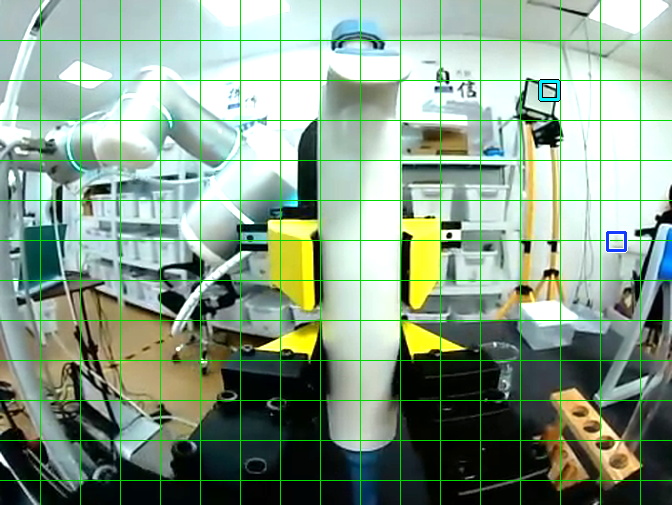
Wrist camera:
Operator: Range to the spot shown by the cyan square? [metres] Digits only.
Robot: 1.3
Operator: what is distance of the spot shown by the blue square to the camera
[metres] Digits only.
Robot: 1.8
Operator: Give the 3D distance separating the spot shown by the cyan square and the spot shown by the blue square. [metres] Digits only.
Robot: 1.7
